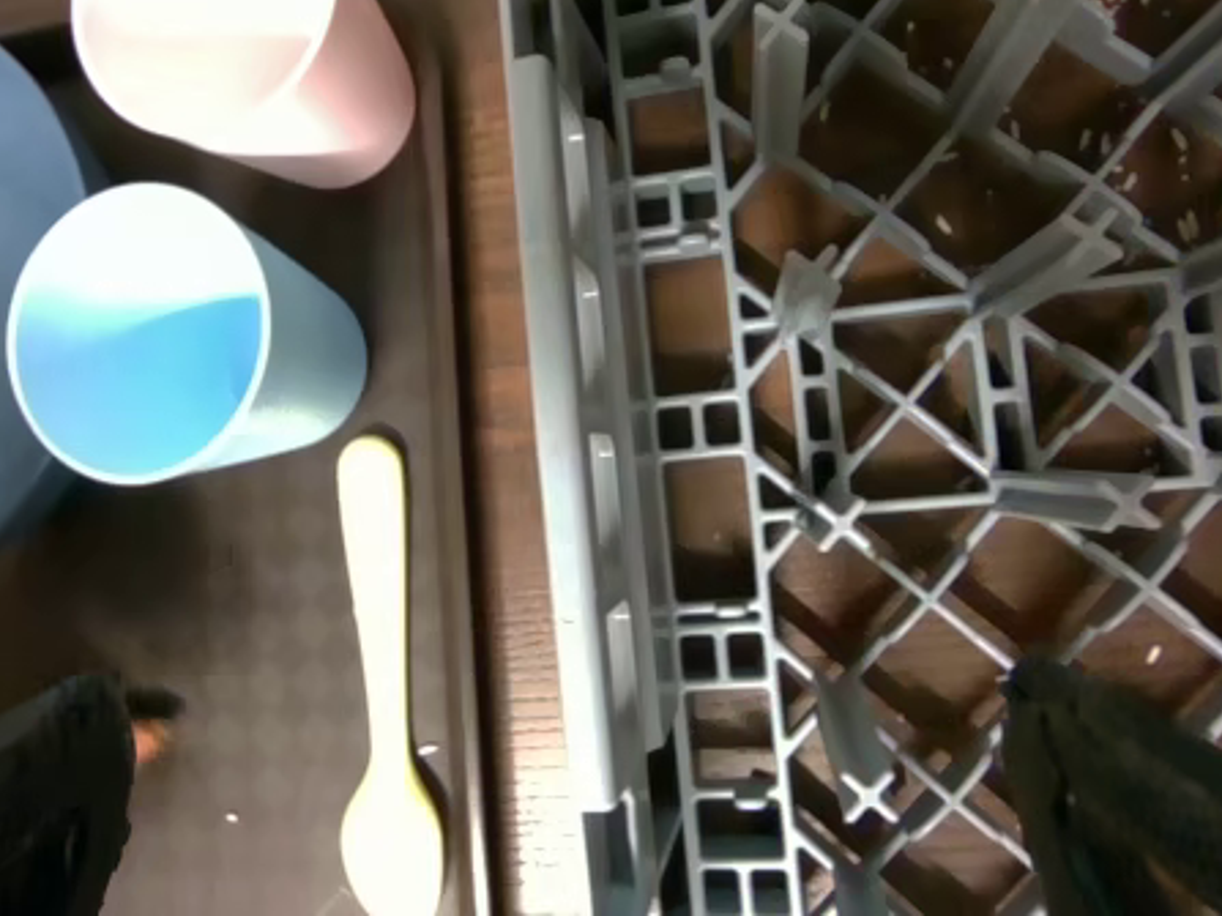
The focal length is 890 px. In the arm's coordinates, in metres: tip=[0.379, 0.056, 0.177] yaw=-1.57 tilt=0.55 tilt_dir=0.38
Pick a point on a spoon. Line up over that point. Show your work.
Spoon: pixel (389, 832)
Where the gripper would land: (685, 580)
Error right in the image: about -0.094 m
Error up in the image: about -0.082 m
Image right, in the arm's axes = (cos(yaw), sin(yaw)) = (cos(-1.57), sin(-1.57)) = (0.001, -1.000)
Image up, in the arm's axes = (-sin(yaw), cos(yaw)) = (1.000, 0.001)
Move = error right * image right + error up * image up = -0.094 * (0.001, -1.000) + (-0.082) * (1.000, 0.001) = (-0.082, 0.094) m
New position = tip + move = (0.379, 0.056) + (-0.082, 0.094) = (0.297, 0.150) m
Length of the move = sqrt((-0.082)^2 + 0.094^2) = 0.125 m
Lined up already (within 0.02 m)? 0.125 >= 0.02, so no
